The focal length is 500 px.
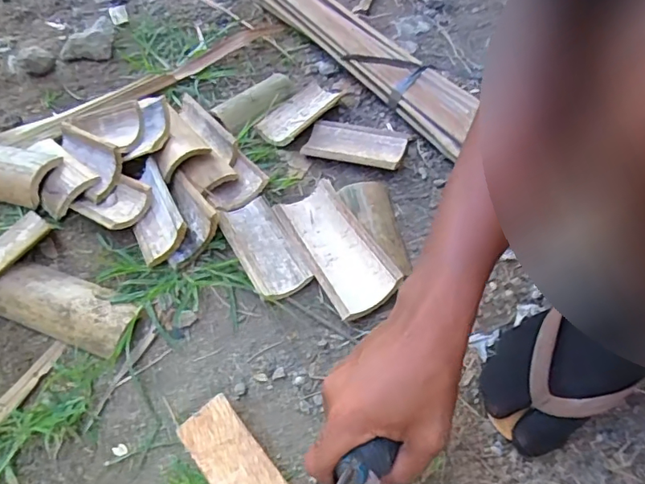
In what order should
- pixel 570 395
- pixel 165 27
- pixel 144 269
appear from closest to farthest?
pixel 570 395
pixel 144 269
pixel 165 27

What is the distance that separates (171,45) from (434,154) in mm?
471

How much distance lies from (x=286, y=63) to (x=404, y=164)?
0.285 metres

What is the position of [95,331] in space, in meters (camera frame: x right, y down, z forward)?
(-0.234, 0.093, 0.507)

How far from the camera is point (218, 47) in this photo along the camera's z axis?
0.785 meters

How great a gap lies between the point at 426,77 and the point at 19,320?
1.875ft

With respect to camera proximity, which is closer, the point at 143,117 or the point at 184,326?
the point at 184,326

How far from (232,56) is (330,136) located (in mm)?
244

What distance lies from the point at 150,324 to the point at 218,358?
83 millimetres

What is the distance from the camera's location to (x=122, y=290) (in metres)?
0.538

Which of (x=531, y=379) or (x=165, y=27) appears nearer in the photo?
(x=531, y=379)

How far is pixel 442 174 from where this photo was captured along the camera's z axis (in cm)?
65.6

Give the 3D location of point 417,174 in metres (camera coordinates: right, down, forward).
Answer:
(0.123, -0.088, 0.658)

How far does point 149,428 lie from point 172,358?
6.9cm

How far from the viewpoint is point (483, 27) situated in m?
0.841

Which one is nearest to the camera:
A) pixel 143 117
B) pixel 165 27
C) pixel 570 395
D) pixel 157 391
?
pixel 570 395

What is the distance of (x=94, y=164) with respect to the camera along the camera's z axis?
0.612 m

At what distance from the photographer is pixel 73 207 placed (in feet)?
1.933

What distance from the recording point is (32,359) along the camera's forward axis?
51.2 centimetres

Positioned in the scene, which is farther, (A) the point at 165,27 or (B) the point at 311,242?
(A) the point at 165,27

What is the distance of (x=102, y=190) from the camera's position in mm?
592

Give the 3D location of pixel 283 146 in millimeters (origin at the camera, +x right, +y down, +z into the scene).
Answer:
(-54, -129, 675)

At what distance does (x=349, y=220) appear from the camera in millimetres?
568
